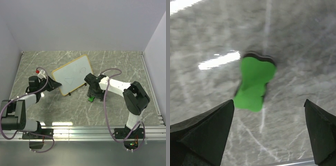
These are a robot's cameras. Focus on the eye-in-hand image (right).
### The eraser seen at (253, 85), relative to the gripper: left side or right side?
left

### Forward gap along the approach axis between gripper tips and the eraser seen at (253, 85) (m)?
~0.024 meters

